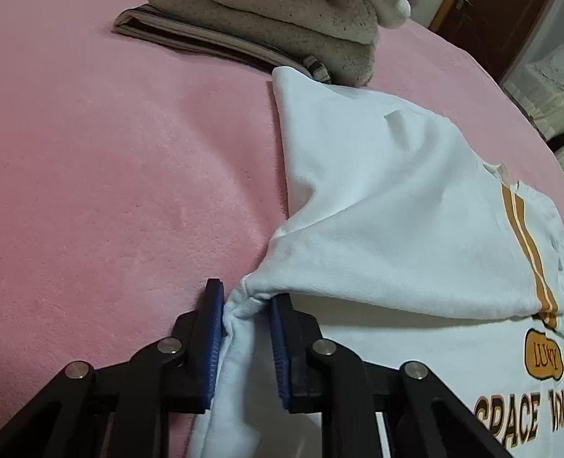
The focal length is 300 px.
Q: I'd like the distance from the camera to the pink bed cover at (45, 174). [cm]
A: Somewhere near 11.1 centimetres.
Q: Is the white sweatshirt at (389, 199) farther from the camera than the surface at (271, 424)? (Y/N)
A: Y.
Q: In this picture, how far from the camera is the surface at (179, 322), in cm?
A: I'd estimate 9.0 centimetres.
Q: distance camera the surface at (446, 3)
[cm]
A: Its depth is about 142.8 centimetres.
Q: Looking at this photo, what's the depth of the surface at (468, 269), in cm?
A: Around 15.9 centimetres.
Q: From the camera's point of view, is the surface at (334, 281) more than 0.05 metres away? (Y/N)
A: Y.
